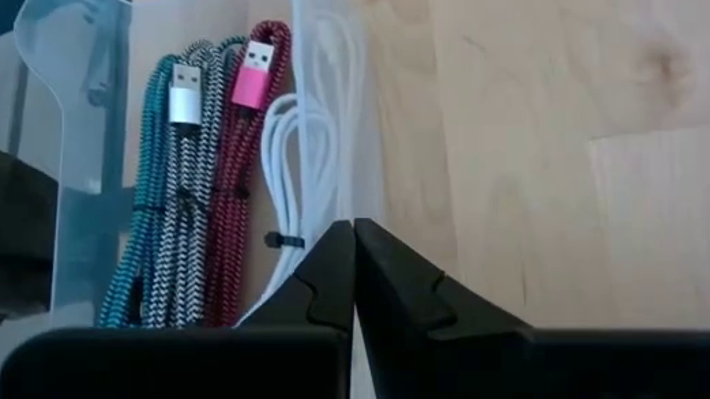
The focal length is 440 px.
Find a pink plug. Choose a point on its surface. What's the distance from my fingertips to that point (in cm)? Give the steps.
Where the fingertips would meet: pixel (350, 236), depth ≈ 10.9 cm
Pink plug: pixel (250, 83), depth ≈ 19.0 cm
Ahead = object depth − fingertip depth = 19.0 − 10.9 = 8.1 cm
Right of the fingertips ≈ -3.5 cm
Down from the fingertips ≈ -5.2 cm
Total distance = √(ahead² + right² + down²) = √(8.1² + (-3.5)² + (-5.2)²) = 10.2 cm
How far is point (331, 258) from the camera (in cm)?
8.1
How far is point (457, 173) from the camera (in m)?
0.17
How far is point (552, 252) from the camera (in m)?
0.15
